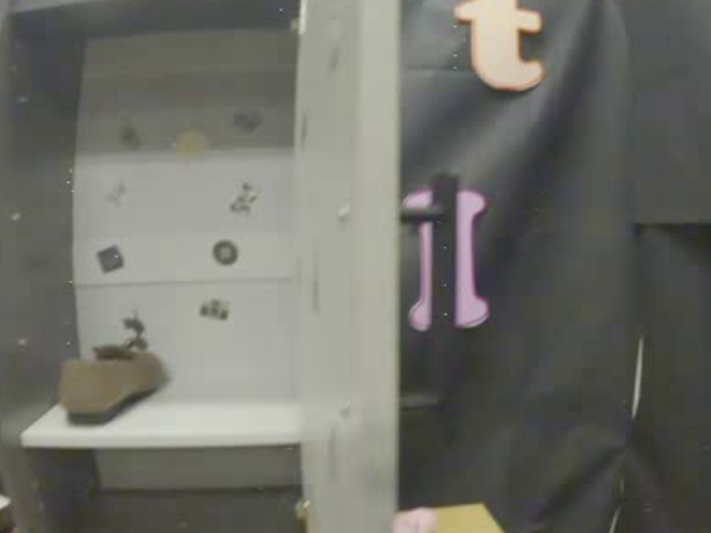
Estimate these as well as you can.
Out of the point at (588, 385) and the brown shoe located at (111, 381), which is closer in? brown shoe located at (111, 381)
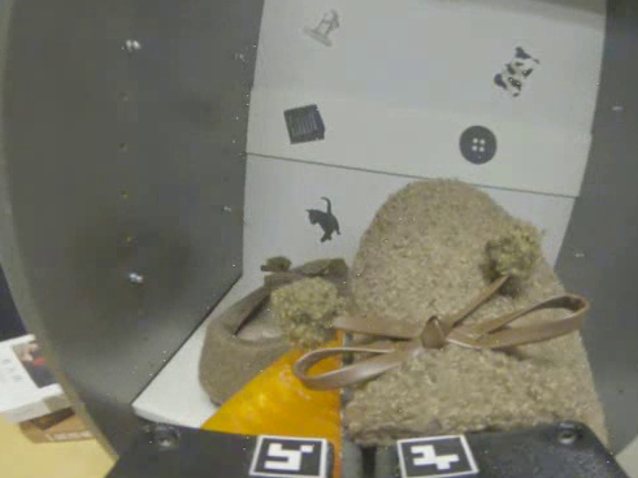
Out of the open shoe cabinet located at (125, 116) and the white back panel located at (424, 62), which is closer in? open shoe cabinet
